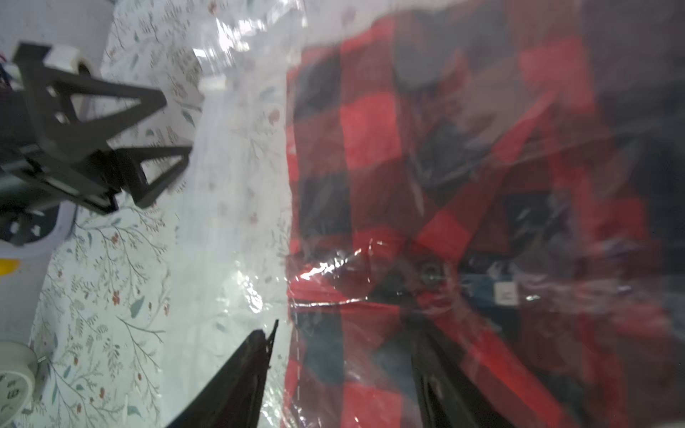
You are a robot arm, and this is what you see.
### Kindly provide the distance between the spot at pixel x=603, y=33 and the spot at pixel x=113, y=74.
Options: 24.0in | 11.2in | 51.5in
24.0in

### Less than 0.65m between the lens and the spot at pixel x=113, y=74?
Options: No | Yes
Yes

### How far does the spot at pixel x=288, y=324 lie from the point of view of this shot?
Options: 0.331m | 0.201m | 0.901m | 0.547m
0.201m

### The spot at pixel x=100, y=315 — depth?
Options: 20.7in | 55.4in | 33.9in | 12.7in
12.7in

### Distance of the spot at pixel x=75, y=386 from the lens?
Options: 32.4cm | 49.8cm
32.4cm

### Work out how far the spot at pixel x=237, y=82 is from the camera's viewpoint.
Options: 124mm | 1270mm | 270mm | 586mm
270mm

